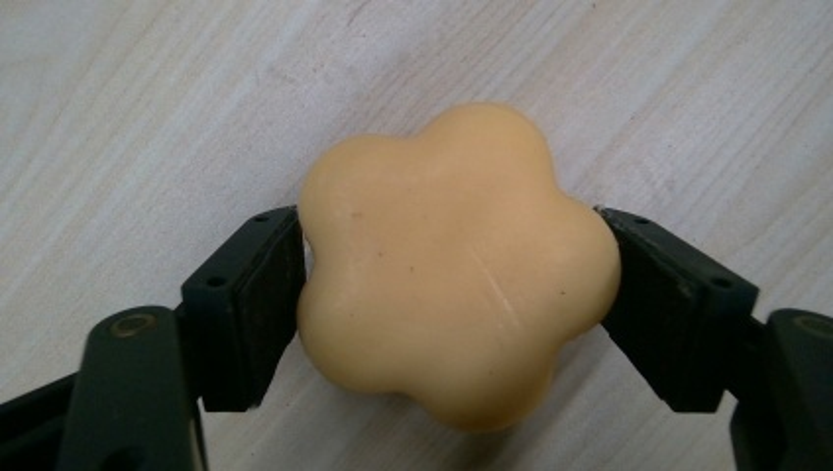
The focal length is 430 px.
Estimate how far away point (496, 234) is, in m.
0.07
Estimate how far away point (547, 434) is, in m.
0.11
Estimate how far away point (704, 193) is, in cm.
11.0
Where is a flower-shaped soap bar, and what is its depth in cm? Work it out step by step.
Location: (464, 277)
Endpoints: (459, 106), (459, 426)
Apparent size = 426 − 106 = 320 px
Real size ≈ 5.8 cm
Distance = focal length × real size ÷ apparent size = 430 × 5.8 ÷ 320 = 7.8 cm
